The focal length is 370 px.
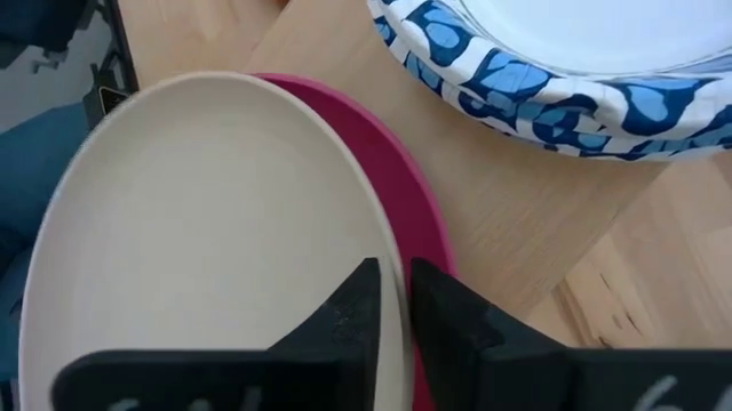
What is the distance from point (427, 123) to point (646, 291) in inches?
8.48

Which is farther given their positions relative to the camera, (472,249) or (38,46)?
(38,46)

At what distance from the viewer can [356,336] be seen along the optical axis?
0.203ft

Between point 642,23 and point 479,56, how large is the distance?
0.249 feet

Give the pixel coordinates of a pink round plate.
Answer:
(418, 217)

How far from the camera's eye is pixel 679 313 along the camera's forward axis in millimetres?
252

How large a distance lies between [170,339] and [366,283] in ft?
0.43

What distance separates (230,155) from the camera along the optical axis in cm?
15.2

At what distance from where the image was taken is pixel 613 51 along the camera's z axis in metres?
0.13

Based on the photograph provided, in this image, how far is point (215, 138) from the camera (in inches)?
6.02

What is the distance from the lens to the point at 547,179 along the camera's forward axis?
0.15 metres

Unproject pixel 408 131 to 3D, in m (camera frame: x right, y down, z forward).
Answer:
(0.021, -0.035, 0.173)

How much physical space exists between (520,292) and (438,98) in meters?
0.09

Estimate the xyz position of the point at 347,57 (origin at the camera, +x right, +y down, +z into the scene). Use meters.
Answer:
(-0.008, -0.075, 0.184)

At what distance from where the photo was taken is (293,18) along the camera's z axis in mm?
195

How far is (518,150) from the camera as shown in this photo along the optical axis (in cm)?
15.9

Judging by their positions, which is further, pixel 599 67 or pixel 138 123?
pixel 138 123

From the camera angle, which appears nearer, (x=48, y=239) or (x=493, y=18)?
(x=493, y=18)

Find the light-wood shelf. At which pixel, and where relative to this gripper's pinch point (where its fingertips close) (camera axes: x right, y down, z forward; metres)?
(515, 206), offset (0.054, -0.019, 0.049)
